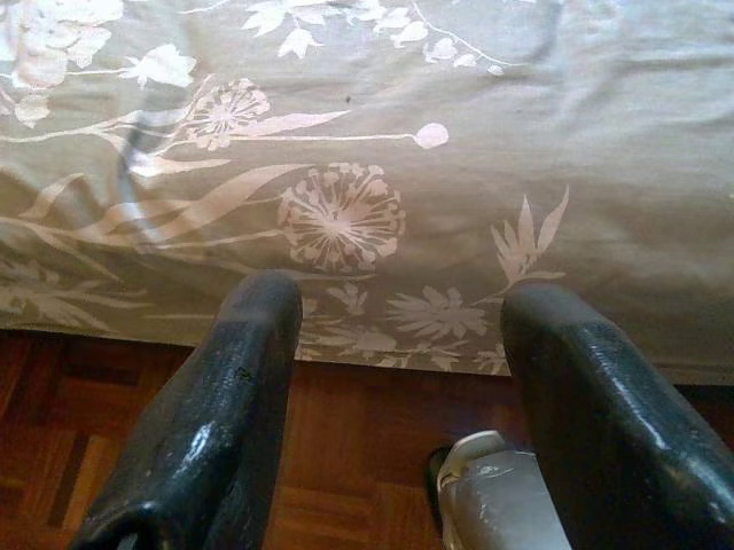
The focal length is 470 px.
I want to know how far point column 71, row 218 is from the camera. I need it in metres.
0.343 m from the camera.
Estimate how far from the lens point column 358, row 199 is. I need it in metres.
Approximately 0.317 m.
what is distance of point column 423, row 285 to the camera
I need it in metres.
The depth is 0.345 m.
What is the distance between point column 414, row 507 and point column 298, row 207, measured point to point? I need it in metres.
I'd say 0.495 m.
